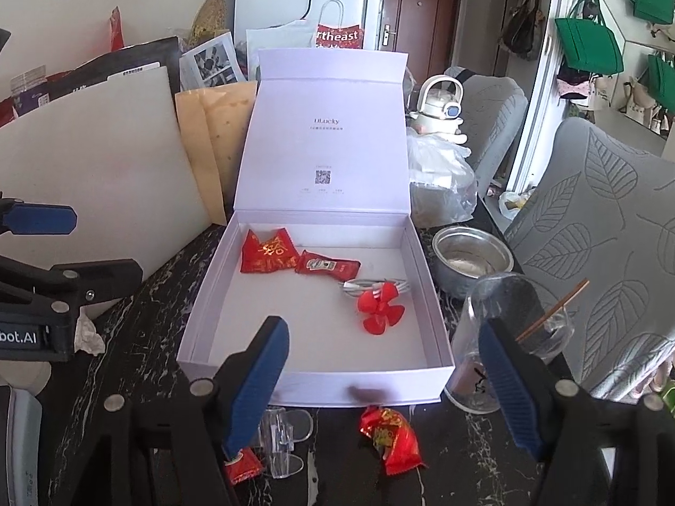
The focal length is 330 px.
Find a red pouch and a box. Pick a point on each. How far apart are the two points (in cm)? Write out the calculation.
Red pouch: pixel (276, 253), depth ~ 36.9 cm
Box: pixel (324, 169), depth ~ 41.1 cm
Gap in the image plane ~ 11.6 cm
Depth gap = 41.1 - 36.9 = 4.2 cm
Straight-line distance = sqrt(gap in the image plane**2 + depth gap**2) = sqrt(11.6**2 + 4.2**2) = 12.3 cm
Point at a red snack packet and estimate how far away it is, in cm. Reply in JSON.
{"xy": [391, 436], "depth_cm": 20.8}
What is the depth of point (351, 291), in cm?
33.2
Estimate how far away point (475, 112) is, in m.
0.822
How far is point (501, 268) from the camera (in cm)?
37.9
